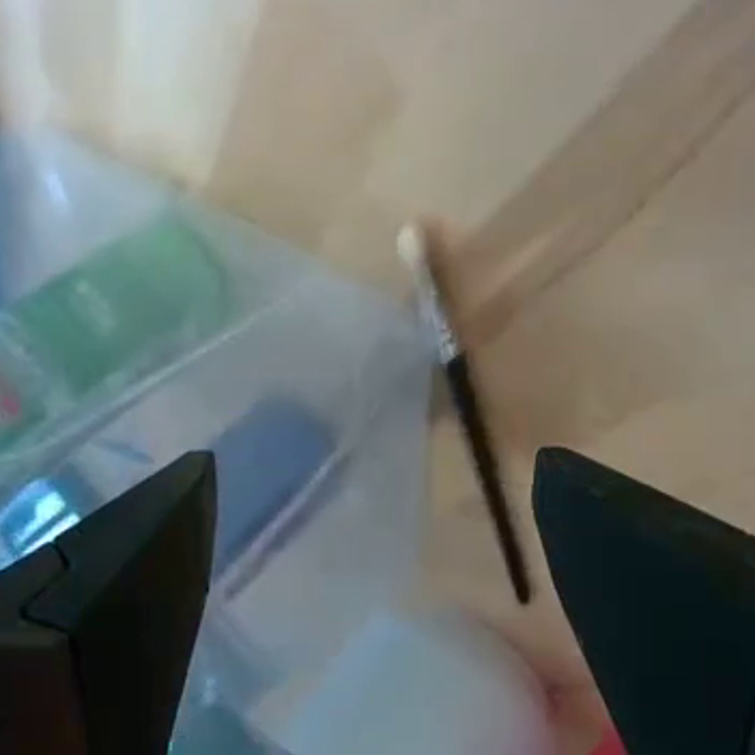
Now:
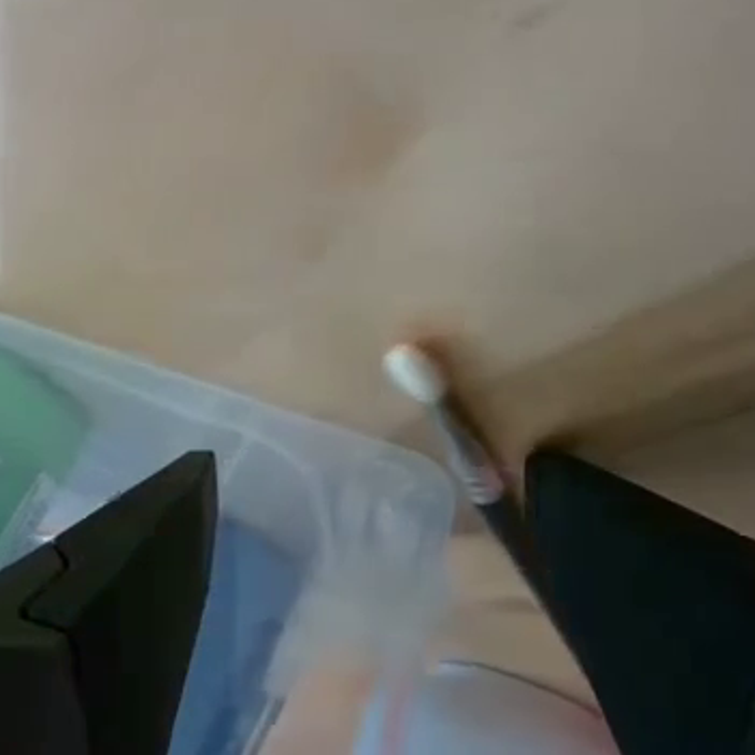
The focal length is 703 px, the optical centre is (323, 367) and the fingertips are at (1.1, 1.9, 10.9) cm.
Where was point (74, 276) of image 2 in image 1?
[249, 181]
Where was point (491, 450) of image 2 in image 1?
[455, 309]
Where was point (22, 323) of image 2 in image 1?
[208, 212]
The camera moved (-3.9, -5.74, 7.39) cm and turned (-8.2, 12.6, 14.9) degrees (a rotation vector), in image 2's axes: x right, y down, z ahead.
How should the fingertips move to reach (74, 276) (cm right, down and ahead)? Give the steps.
Match in image 1: (249, 181)
Lens distortion: small
With the camera's turn undone = (249, 181) rotated by (8.2, -12.6, -14.9) degrees = (14, 105)
Disparity in y = 105 - 276 = -171 px
Pixels from centre = 105 - 367 = -262 px
Depth = (focal length * move down - pixels from centre * move ahead) / disparity = (703 * (-5.74) - (-262) * 7.39) / (-171) = (-4035.22 - (-1936.18)) / (-171) = -2099.04 / (-171) = 12.3 cm
Right of the camera = (x - centre x) * depth / focal length = (74 - 323) * 12.3 / 703 = -4.4 cm
Down from the camera = (y - centre y) * depth / focal length = (276 - 367) * 12.3 / 703 = -1.6 cm
From the fingertips = (right, down, depth) - fingertips = (-4.4, -1.6, 12.3) - (1.1, 1.9, 10.9) = (-5.5, -3.5, 1.4) cm
Between the fingers? no
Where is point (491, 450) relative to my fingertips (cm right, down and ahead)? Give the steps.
Match in image 1: (455, 309)
Lens distortion: small
With the camera's turn undone = (455, 309) rotated by (8.2, -12.6, -14.9) degrees = (269, 196)
Disparity in y = 196 - 450 = -254 px
Pixels from centre = 196 - 367 = -171 px
Depth = (focal length * move down - pixels from centre * move ahead) / disparity = (703 * (-5.74) - (-171) * 7.39) / (-254) = (-4035.22 - (-1263.69)) / (-254) = -2771.53 / (-254) = 10.9 cm
Right of the camera = (x - centre x) * depth / focal length = (491 - 323) * 10.9 / 703 = 2.6 cm
Down from the camera = (y - centre y) * depth / focal length = (450 - 367) * 10.9 / 703 = 1.3 cm
From the fingertips = (right, down, depth) - fingertips = (2.6, 1.3, 10.9) - (1.1, 1.9, 10.9) = (1.5, -0.6, 0.0) cm
Between the fingers? yes
